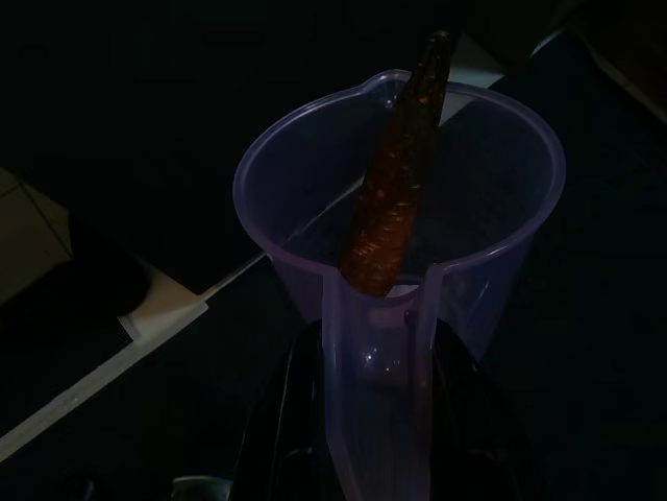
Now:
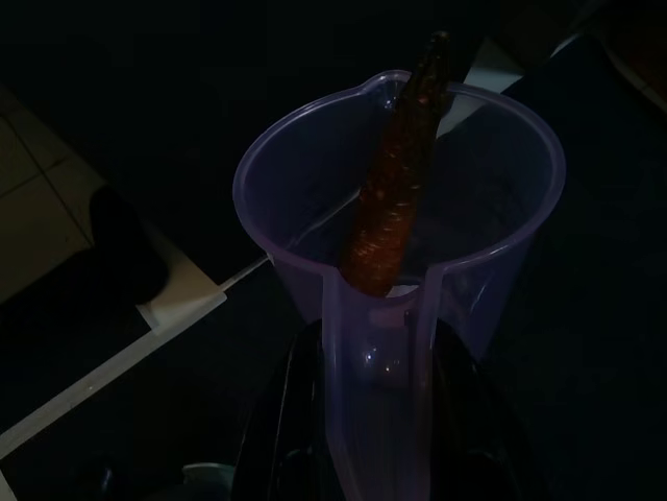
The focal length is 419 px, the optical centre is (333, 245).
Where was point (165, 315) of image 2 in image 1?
[146, 326]
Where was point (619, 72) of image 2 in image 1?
[602, 69]
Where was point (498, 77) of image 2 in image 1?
[480, 76]
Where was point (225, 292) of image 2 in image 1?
[207, 302]
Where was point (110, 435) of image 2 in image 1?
[94, 448]
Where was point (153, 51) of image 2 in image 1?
[93, 79]
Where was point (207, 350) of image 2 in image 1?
[189, 360]
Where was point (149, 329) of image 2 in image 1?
[131, 340]
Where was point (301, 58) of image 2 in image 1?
[257, 75]
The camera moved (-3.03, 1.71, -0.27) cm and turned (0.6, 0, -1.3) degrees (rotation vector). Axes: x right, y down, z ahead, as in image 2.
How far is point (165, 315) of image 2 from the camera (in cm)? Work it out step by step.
In image 1: (146, 326)
Lens distortion: small
Corrected for the turn = (146, 326) rotated by (-0.6, 0, 1.3) degrees = (144, 326)
Parallax in x = 144 − 165 = -21 px
Pixels from centre = 144 − 333 = -189 px
Depth = (focal length × move right − pixels from centre × move ahead) / parallax = (419 × (-3.03) − (-189) × (-0.27)) / (-21) = (-1269.57 − 51.03) / (-21) = -1320.6 / (-21) = 62.9 cm
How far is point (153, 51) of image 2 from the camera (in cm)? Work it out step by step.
In image 1: (93, 79)
Lens distortion: small
Corrected for the turn = (93, 79) rotated by (-0.6, 0, 1.3) degrees = (98, 79)
Parallax in x = 98 − 153 = -55 px
Pixels from centre = 98 − 333 = -235 px
Depth = (focal length × move right − pixels from centre × move ahead) / parallax = (419 × (-3.03) − (-235) × (-0.27)) / (-55) = (-1269.57 − 63.45) / (-55) = -1333.02 / (-55) = 24.2 cm
